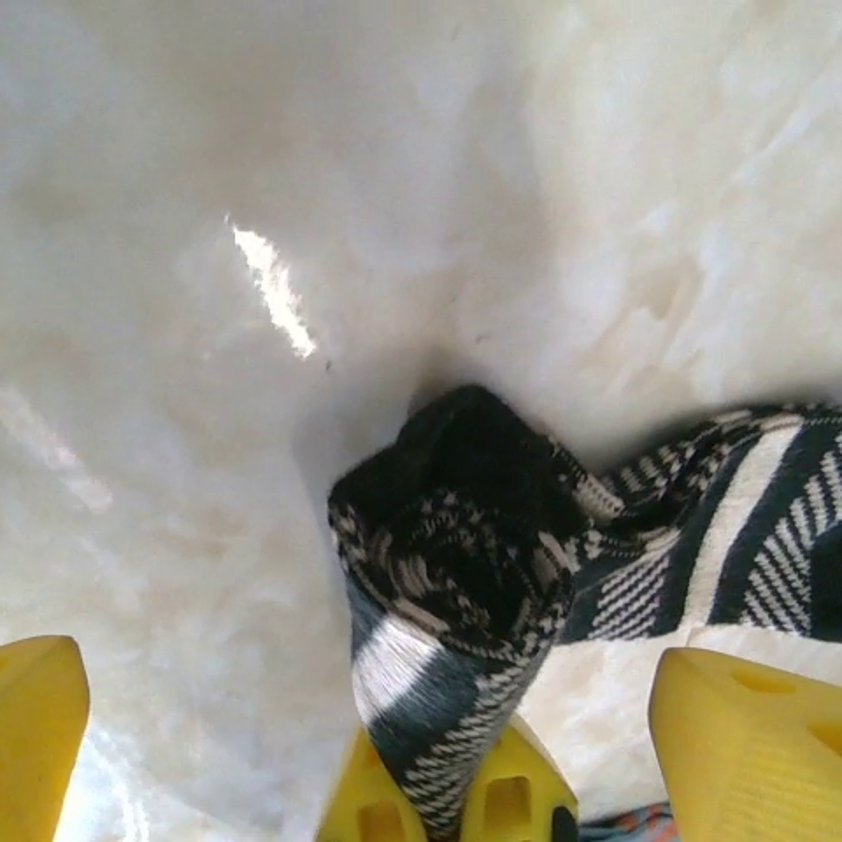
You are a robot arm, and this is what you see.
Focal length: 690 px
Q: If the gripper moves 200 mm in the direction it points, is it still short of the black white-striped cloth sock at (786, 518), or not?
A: no
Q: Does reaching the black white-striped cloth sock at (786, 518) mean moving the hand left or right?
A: Pretty sure it's right.
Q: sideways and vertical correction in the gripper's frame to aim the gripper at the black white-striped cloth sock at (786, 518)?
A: Shift 110 mm to the right and 29 mm down.
